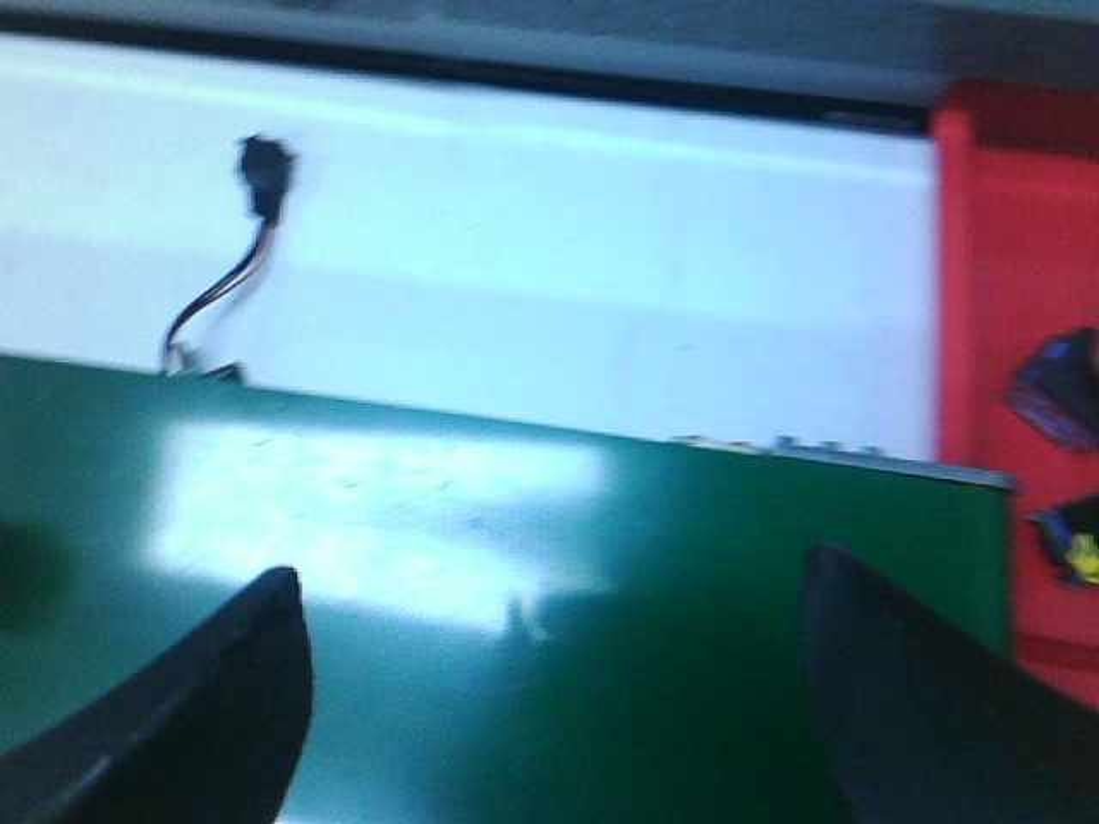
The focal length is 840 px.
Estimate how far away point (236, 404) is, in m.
0.294
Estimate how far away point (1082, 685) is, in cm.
29.4
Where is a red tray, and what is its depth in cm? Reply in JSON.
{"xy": [1017, 145], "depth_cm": 37.5}
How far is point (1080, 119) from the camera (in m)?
0.351
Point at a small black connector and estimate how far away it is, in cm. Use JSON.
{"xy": [265, 162], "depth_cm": 38.3}
